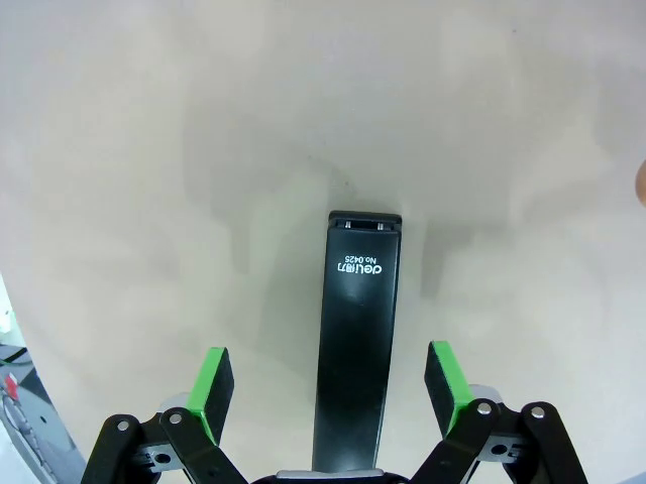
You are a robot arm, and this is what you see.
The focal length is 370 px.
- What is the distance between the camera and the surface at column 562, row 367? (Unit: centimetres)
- 16.9 cm
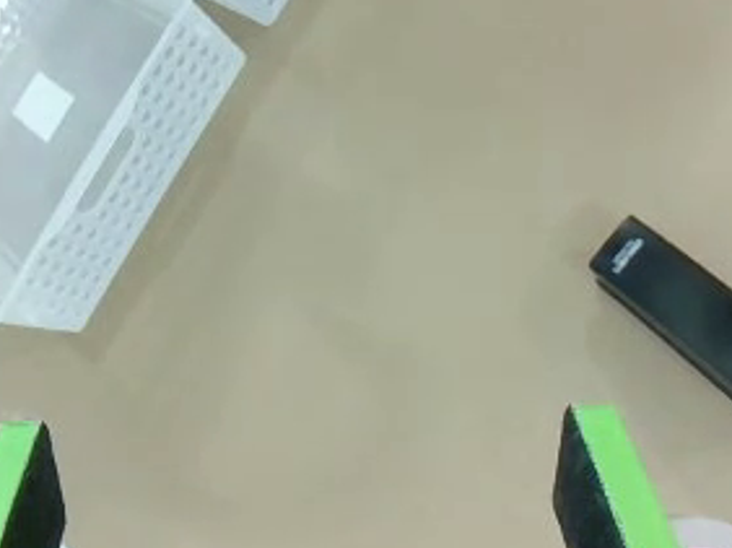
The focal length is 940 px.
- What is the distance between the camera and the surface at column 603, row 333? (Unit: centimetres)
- 40.8 cm
